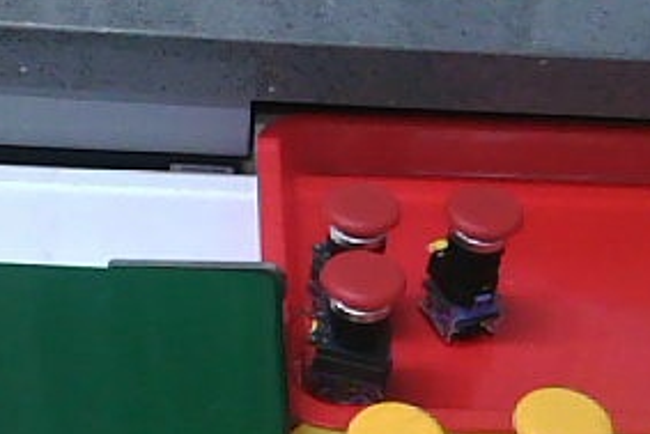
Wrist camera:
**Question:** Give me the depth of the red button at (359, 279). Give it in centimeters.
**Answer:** 49.5 centimeters

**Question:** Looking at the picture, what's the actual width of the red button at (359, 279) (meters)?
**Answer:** 0.037 meters

